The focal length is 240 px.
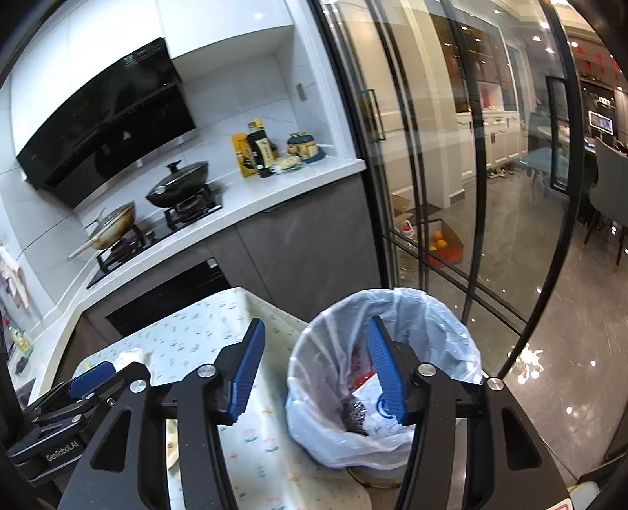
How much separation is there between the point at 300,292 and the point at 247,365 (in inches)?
38.00

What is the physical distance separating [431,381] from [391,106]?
81.3 centimetres

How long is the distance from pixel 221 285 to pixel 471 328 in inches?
37.98

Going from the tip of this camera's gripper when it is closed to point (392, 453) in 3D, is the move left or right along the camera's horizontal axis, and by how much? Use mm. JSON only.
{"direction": "right", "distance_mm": 88}

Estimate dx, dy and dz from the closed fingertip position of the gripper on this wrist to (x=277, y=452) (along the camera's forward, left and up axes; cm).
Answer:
(8.7, 4.5, -18.3)

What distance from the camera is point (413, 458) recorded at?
0.04 meters

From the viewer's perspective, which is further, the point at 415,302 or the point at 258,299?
the point at 258,299

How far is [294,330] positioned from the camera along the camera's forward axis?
0.60 metres

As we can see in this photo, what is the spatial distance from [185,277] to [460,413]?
0.93m

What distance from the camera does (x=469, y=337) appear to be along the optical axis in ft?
0.86

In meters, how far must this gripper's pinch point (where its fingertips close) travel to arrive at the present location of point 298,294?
0.93

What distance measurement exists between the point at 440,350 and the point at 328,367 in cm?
19.7

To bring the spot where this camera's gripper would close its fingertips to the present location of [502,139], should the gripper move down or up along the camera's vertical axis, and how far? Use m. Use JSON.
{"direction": "up", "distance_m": 0.298}

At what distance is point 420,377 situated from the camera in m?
0.07

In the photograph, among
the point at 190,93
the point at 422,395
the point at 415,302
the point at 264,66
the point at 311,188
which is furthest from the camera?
the point at 264,66

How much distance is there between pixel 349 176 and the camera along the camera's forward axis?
88.3cm

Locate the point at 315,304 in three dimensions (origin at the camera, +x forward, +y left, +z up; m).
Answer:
(1.118, 0.002, -0.188)

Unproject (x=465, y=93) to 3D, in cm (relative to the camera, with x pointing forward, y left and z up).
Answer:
(36.5, -33.3, 37.8)

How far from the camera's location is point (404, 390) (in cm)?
6.9

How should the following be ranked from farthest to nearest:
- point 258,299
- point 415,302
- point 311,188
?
1. point 311,188
2. point 258,299
3. point 415,302

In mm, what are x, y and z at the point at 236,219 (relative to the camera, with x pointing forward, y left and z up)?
(788, 270, 151)

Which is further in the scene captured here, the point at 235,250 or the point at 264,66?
the point at 264,66

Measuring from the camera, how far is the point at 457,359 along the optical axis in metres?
0.27

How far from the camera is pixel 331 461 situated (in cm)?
22.3

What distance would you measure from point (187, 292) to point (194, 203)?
1.331ft

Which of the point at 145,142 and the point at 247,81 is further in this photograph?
the point at 247,81

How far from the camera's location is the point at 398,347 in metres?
0.09
